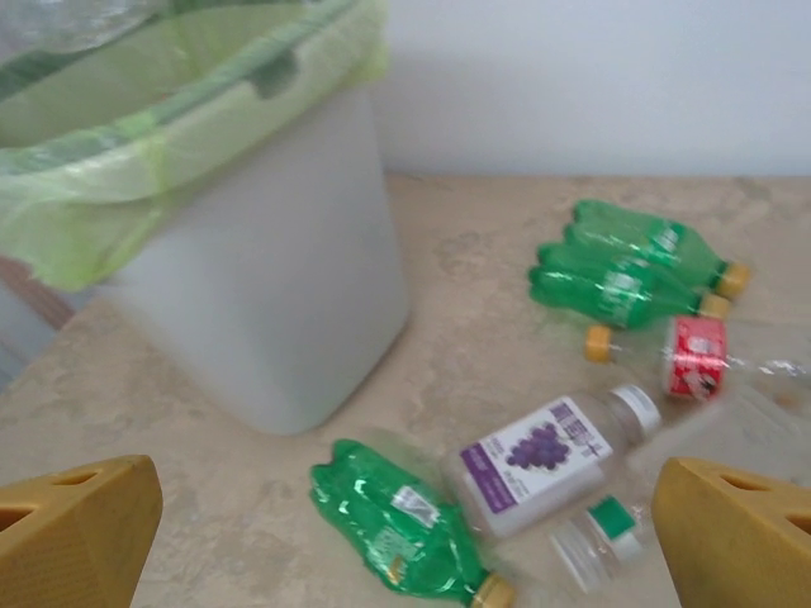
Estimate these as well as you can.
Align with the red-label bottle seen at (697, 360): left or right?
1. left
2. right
2
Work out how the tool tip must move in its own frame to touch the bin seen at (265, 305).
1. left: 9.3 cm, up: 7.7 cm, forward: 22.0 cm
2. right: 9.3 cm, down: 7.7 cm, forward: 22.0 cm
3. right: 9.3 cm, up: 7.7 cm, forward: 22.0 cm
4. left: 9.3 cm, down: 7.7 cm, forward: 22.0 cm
4
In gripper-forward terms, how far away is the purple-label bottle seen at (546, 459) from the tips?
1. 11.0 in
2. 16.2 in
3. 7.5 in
3
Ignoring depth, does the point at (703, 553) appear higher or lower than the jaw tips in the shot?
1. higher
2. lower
2
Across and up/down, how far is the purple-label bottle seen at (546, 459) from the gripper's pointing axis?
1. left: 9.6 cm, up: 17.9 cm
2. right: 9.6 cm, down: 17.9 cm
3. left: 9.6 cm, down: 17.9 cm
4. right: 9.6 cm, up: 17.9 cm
2
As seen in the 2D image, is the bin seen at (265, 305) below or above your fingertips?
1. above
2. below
1
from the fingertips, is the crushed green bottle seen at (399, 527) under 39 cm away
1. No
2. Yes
2
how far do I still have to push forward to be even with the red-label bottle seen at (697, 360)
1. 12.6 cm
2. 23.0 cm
2
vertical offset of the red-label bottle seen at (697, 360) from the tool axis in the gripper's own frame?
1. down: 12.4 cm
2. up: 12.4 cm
1
